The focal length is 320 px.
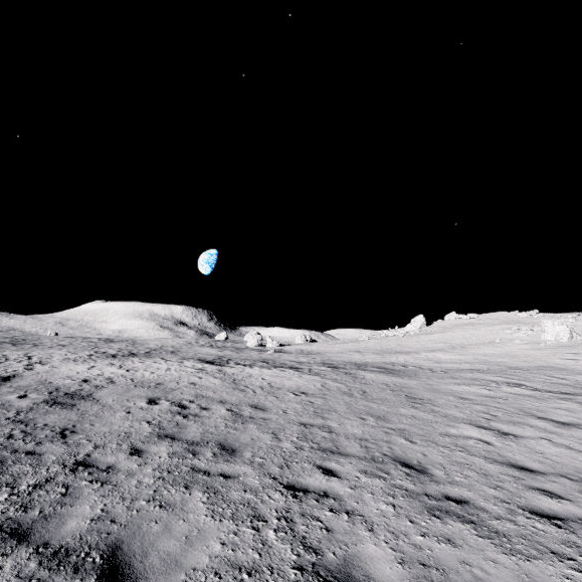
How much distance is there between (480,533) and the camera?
4.78 m

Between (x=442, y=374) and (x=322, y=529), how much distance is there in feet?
66.9

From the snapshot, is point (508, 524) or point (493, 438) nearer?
point (508, 524)

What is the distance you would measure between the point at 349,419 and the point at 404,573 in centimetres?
685

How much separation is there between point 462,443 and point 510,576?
5307 millimetres

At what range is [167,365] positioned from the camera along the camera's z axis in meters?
22.6

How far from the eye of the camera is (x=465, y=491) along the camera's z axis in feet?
20.0

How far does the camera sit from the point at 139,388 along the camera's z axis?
1388cm

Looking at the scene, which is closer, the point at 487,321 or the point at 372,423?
the point at 372,423

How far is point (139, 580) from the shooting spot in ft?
11.2

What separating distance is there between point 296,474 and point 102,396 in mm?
9147

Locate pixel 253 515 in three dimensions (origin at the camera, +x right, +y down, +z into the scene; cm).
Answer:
(-57, 340, 486)

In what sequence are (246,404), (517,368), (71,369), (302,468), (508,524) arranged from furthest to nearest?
(517,368)
(71,369)
(246,404)
(302,468)
(508,524)

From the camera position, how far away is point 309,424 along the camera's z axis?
9840mm

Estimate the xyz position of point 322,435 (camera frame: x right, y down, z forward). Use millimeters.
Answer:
(843, 4007, 8861)

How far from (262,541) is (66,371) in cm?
1803

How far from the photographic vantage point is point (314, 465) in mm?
6833

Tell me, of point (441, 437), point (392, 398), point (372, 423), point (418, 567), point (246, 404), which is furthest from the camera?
point (392, 398)

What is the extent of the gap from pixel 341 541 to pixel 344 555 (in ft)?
0.92

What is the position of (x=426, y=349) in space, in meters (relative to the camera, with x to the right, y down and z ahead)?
(16.75, 7.38, 40.19)

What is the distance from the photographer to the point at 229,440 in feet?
26.4

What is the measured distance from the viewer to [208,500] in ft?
17.0
